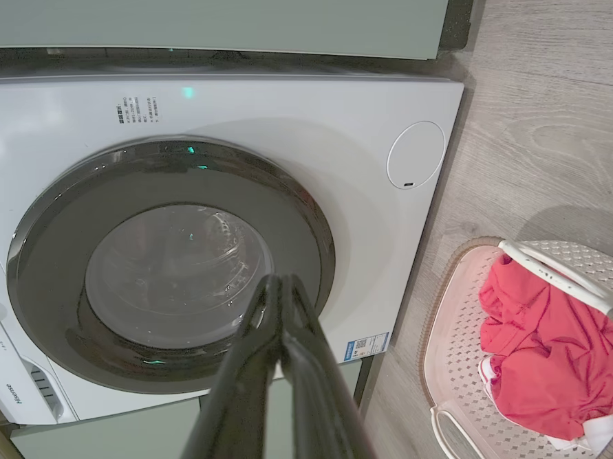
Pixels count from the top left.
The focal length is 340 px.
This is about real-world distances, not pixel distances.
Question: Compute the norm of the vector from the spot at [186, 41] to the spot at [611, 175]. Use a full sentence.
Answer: Taking depth into account, the spot at [186, 41] and the spot at [611, 175] are 20.5 inches apart.

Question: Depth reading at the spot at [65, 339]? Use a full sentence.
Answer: The spot at [65, 339] is at a depth of 19.5 inches.

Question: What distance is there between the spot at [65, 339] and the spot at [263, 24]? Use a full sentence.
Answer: A straight line from the spot at [65, 339] to the spot at [263, 24] would be 21.5 inches long.

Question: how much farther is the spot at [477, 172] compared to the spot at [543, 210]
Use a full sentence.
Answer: The spot at [477, 172] is farther from the camera than the spot at [543, 210] by 3.7 inches.

